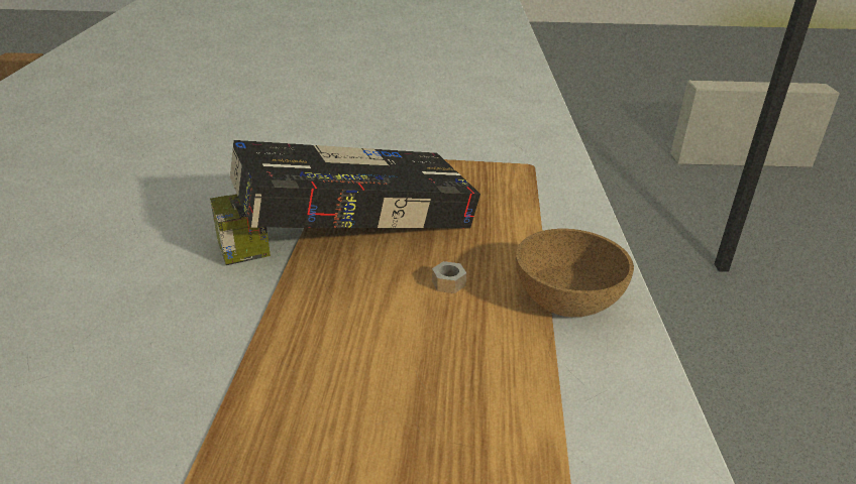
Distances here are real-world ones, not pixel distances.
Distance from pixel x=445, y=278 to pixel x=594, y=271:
0.13 m
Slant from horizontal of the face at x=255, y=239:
90°
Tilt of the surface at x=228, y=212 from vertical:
90°
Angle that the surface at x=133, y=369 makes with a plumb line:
90°
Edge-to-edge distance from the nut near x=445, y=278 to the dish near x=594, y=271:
0.04 m
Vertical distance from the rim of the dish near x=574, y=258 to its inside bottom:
0.03 m
